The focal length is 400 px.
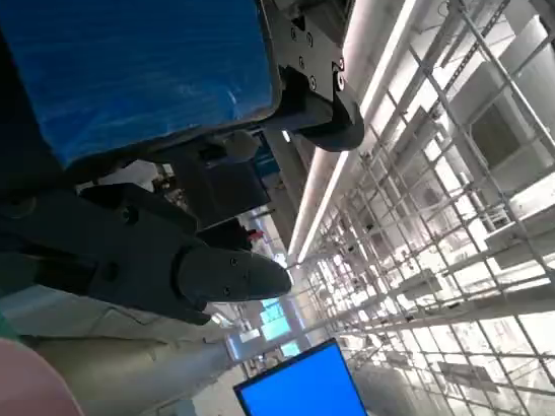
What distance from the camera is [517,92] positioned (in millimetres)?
2355

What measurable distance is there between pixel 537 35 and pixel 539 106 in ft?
1.266

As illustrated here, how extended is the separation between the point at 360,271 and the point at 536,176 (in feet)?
10.725

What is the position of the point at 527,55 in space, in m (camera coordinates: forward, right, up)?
(2.239, 1.406, 0.860)

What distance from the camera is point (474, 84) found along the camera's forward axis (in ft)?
8.818

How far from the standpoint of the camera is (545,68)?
7.139ft

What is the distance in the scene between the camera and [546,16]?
206.5 cm

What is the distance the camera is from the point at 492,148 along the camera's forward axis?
2.758 meters

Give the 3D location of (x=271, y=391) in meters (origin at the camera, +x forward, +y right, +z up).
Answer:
(1.099, -0.017, -0.516)

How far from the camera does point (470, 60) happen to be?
9.068ft

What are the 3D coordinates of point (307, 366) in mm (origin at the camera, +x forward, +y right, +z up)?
(1131, 88, -459)

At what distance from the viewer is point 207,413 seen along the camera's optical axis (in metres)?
1.073

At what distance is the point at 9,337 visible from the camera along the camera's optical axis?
46.2 cm

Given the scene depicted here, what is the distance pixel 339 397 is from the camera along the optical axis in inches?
44.44

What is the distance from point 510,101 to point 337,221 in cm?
349.0
